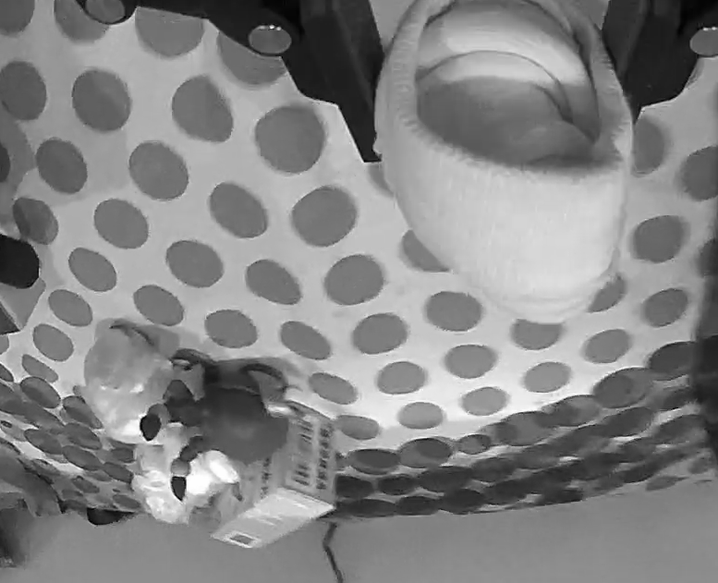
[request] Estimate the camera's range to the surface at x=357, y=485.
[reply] around 0.337 meters
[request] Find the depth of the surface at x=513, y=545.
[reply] around 0.342 meters
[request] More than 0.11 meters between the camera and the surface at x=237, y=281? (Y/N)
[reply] Y
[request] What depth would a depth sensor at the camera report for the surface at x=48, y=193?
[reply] around 0.201 meters
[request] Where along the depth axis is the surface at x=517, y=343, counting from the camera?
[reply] around 0.242 meters
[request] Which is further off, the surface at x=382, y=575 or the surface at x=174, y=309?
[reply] the surface at x=382, y=575
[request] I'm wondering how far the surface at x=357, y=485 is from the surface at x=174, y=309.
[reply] around 0.167 meters
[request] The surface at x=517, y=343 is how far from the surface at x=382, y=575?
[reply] around 0.203 meters
